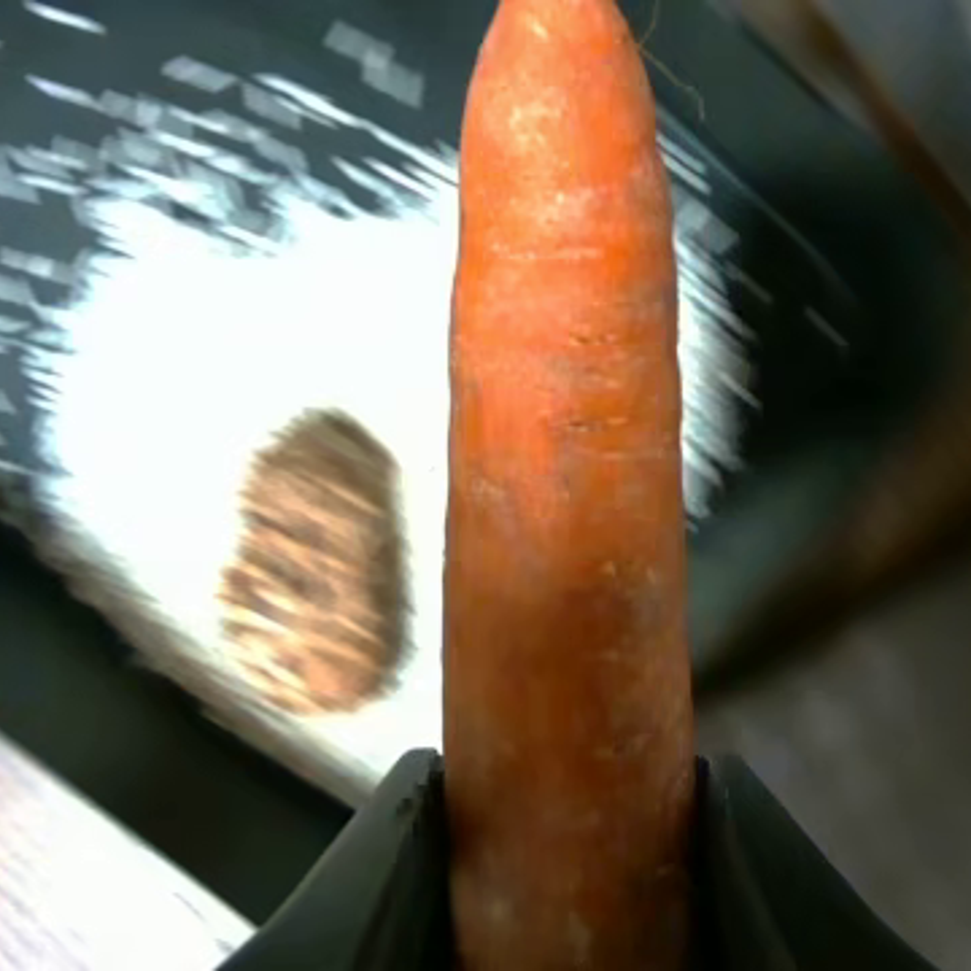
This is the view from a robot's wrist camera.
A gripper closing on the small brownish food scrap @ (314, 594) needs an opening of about 4.1 cm.
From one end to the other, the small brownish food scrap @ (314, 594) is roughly 6.7 cm.
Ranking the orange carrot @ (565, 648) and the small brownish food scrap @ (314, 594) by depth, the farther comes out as the small brownish food scrap.
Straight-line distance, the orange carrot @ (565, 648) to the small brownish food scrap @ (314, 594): 13.6 cm.
